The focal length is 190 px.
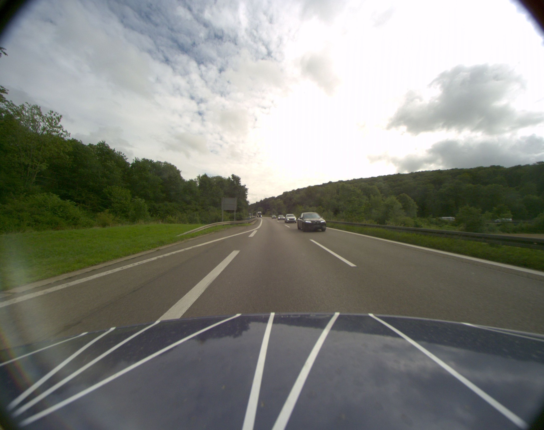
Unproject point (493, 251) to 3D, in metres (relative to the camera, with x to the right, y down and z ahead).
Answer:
(7.00, 1.10, 6.07)

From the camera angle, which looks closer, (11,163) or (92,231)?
(92,231)

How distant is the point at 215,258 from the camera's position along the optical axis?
7.72m

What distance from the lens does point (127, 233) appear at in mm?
14815

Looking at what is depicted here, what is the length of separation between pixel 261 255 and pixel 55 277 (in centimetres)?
616

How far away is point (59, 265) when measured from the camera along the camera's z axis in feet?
19.7

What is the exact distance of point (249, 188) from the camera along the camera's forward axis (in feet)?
241

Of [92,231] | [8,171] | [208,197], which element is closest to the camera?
[92,231]

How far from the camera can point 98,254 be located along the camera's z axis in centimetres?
772

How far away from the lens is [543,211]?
78.0m

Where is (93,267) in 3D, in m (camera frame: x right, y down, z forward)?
(-5.90, 1.66, 6.29)

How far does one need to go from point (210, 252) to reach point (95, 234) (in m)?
10.4

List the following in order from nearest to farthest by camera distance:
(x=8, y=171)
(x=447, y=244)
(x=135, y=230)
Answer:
1. (x=447, y=244)
2. (x=135, y=230)
3. (x=8, y=171)

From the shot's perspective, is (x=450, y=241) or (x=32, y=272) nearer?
(x=32, y=272)

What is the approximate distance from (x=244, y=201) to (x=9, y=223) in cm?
6120

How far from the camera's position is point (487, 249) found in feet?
21.0

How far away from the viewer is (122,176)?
44.8 metres

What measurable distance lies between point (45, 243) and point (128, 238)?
11.3 ft

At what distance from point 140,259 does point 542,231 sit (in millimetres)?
134837

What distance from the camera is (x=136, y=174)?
147 feet

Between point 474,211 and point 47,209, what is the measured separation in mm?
104088

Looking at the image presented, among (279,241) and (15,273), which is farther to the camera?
(279,241)

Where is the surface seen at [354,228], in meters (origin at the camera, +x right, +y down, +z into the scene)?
(6.59, 0.96, 15.41)
